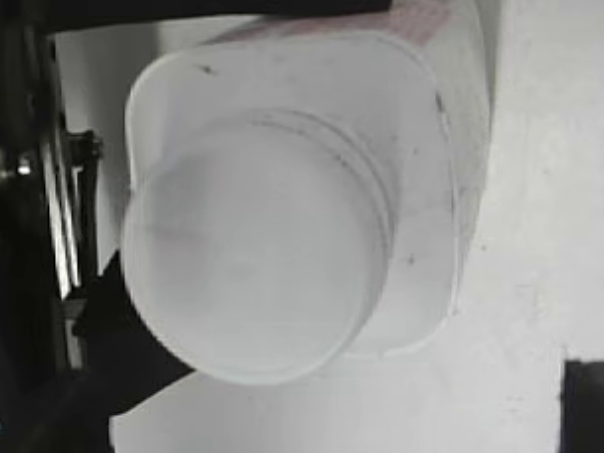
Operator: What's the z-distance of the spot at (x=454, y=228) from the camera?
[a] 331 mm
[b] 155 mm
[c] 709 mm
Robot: b
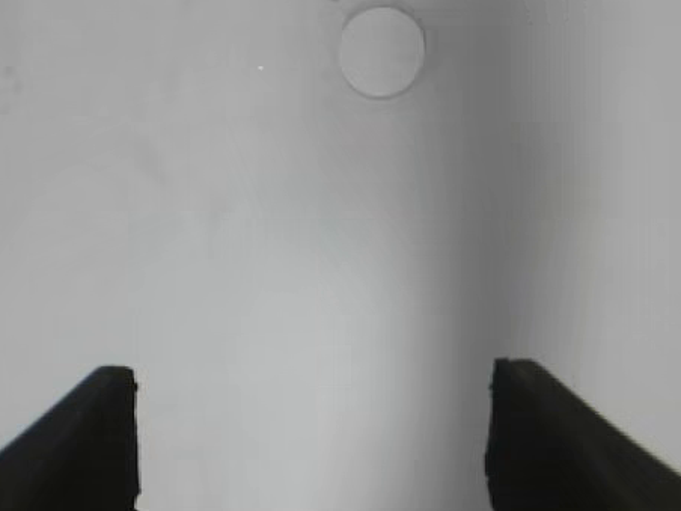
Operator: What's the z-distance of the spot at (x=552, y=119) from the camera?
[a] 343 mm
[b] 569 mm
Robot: a
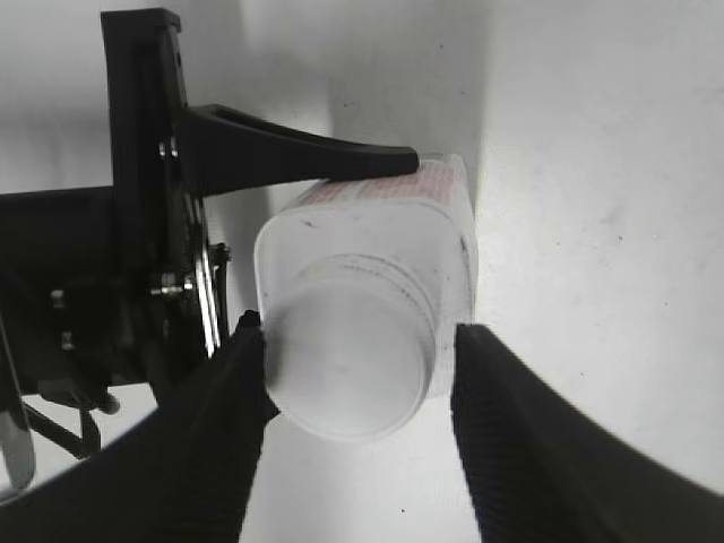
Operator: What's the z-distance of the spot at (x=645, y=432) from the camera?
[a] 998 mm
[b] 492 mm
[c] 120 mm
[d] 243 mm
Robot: d
